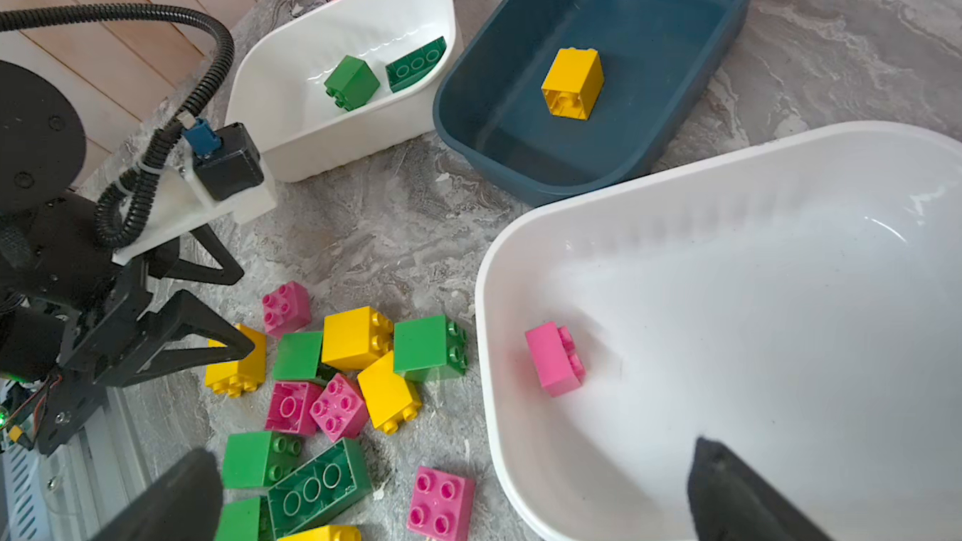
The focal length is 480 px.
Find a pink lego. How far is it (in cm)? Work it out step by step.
Location: (440, 510)
Opposite edges: (412, 500), (470, 512)
Size in the image = sqrt((470 - 412)^2 + (512 - 500)^2) = 59 px
Physical size: about 3.5 cm
Depth = focal length * physical size / size in the image = 480 * 3.5 / 59 = 28.5 cm
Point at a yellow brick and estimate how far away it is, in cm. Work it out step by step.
Location: (573, 86)
Opposite edges: (543, 82), (602, 84)
Size in the image = sqrt((602 - 543)^2 + (84 - 82)^2) = 59 px
Physical size: about 4.6 cm
Depth = focal length * physical size / size in the image = 480 * 4.6 / 59 = 37.4 cm
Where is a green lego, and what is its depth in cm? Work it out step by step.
Location: (430, 341)
Opposite edges: (395, 348), (464, 348)
Size in the image = 464 - 395 = 69 px
Physical size: about 4.7 cm
Depth = focal length * physical size / size in the image = 480 * 4.7 / 69 = 32.7 cm
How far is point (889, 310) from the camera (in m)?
0.25
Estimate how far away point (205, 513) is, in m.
0.09
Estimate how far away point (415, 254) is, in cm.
38.7
